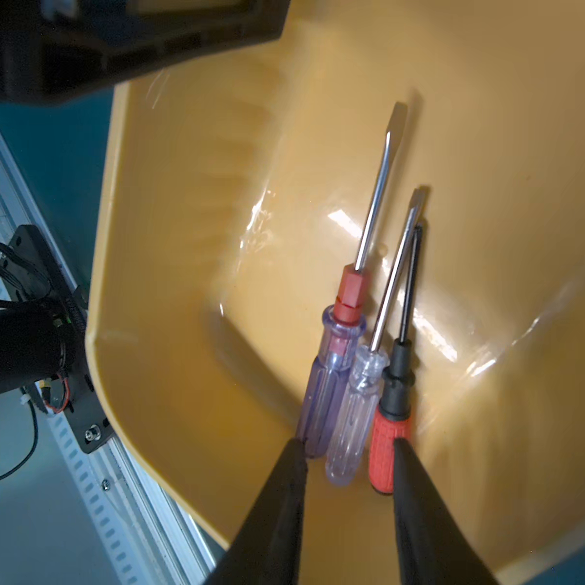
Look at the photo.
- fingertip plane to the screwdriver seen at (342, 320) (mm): 66
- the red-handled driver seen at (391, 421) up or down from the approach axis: down
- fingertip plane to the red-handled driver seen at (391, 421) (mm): 48
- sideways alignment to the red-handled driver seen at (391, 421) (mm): 23 to the right
